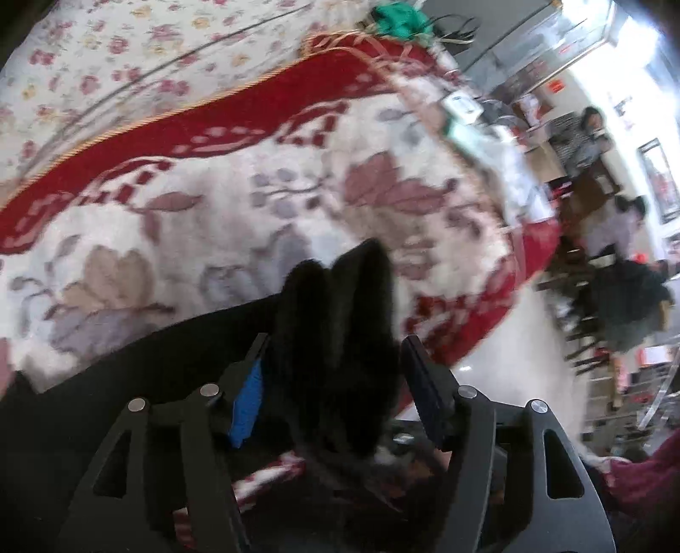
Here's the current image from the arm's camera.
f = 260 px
The image puts the spot at (323, 111) at a depth of 31.9 centimetres.
From the viewpoint of this photo, the spot at (232, 87) is 30.2 centimetres away.
In this photo, of the spot at (511, 385) and the spot at (398, 140), the more distant one is the spot at (511, 385).
The image puts the spot at (430, 241) at a depth of 30.2 centimetres.
Of the spot at (492, 263) and the spot at (456, 432), the more remote from the camera is the spot at (492, 263).
The vector from the spot at (398, 140) to the spot at (323, 111) has a length of 11.6 centimetres.
